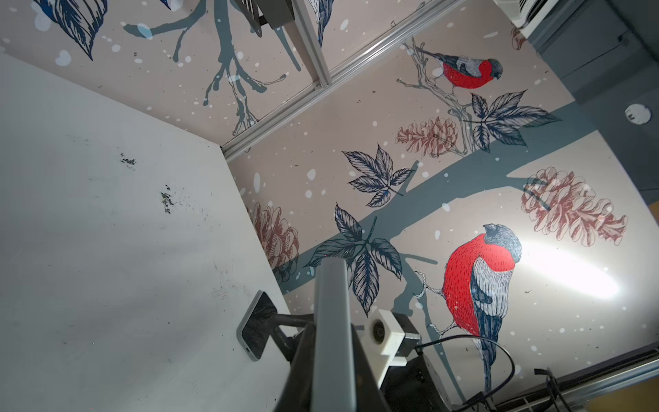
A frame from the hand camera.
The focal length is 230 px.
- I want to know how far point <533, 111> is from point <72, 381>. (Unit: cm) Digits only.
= 98.3
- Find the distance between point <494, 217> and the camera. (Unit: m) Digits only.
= 0.627
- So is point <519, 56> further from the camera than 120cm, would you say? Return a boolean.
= false
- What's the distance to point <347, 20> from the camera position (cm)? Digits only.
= 61.2
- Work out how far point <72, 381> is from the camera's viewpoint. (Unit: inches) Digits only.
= 9.7
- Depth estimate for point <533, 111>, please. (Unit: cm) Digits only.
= 61.3
